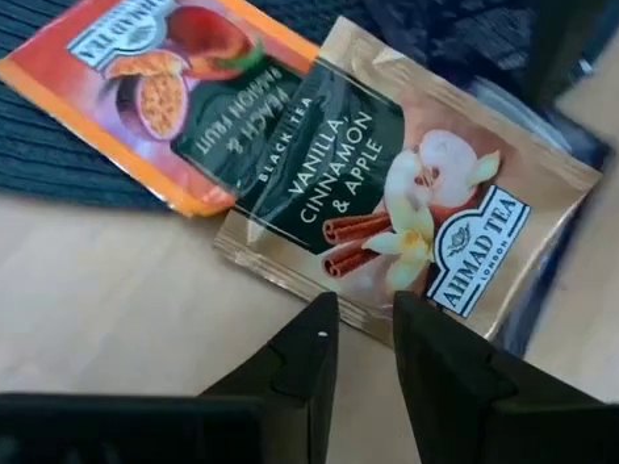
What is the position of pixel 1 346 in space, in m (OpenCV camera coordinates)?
(-0.069, 0.026, 0.095)

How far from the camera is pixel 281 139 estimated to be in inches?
4.54

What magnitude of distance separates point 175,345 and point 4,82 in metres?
0.08

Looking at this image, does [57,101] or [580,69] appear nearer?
[57,101]

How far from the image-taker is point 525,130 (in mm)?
122

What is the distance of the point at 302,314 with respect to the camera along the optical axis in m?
0.09

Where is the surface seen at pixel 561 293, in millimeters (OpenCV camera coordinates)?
(71, 18, 119)

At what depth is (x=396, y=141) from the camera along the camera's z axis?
11.7 centimetres

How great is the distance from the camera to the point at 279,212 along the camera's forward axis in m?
0.11

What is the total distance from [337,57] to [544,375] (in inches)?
3.78

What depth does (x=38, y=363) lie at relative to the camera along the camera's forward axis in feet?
0.31

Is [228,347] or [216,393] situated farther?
[228,347]

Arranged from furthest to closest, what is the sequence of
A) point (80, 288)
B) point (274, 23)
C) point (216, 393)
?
1. point (274, 23)
2. point (80, 288)
3. point (216, 393)

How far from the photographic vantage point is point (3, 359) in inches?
3.71

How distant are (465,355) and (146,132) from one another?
0.09 meters

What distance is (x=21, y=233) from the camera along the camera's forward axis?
10.3cm

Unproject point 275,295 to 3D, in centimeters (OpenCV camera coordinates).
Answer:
(-0.9, 1.6, 10.8)

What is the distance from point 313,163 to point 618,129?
10.7 centimetres

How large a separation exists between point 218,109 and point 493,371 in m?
0.09

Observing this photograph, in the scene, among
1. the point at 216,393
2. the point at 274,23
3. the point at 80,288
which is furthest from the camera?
the point at 274,23

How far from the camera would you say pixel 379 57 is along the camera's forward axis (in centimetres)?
12.1

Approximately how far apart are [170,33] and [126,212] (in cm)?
5.4
